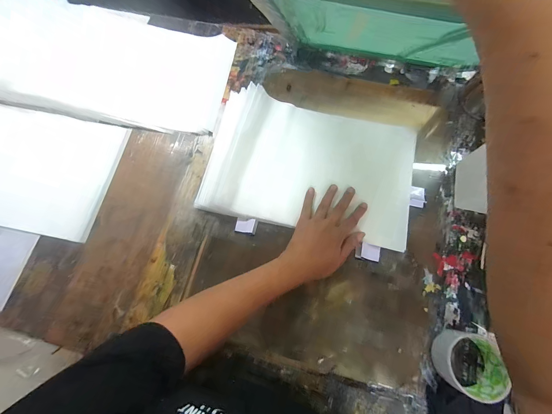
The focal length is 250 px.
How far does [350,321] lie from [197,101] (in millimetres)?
802

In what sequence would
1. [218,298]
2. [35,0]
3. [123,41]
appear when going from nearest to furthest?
[218,298]
[35,0]
[123,41]

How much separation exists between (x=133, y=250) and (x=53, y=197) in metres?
0.37

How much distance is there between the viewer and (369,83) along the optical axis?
0.55 metres

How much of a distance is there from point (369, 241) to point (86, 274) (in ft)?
1.70

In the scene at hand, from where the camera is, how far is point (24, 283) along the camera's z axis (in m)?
0.45

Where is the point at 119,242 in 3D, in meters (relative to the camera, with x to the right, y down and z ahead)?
(-0.297, 0.067, 0.470)

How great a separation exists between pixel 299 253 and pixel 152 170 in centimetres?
34.9

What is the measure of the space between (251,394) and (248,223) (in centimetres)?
27.3

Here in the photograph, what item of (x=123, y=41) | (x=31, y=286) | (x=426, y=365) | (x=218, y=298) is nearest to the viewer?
(x=218, y=298)

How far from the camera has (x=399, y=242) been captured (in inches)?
17.25

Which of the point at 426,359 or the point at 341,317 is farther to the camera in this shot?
the point at 341,317

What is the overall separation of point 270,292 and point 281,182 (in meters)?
0.20

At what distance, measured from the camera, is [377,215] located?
1.493 feet

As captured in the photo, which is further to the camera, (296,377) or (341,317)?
(341,317)

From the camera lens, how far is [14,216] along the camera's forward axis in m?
0.59

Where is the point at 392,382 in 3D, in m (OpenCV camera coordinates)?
(0.188, 0.282, 0.400)

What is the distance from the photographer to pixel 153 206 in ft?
1.59

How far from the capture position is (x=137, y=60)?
0.73 metres

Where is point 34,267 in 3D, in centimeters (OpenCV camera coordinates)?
(-45.1, 11.3, 46.3)

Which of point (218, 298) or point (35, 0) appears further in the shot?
point (35, 0)

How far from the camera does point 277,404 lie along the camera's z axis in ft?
1.26

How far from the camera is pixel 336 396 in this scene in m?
0.39
